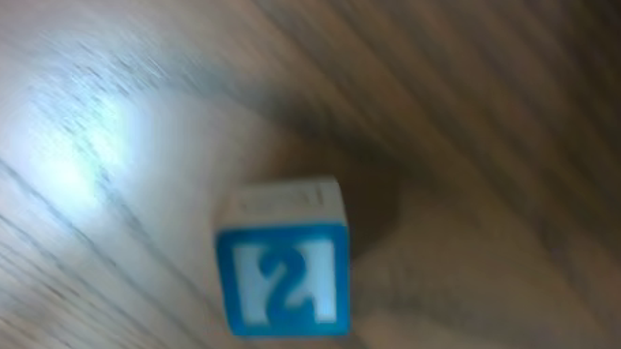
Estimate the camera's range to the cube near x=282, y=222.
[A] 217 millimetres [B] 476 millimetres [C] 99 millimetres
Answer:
[C]
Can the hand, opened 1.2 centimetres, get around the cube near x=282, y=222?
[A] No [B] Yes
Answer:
[A]
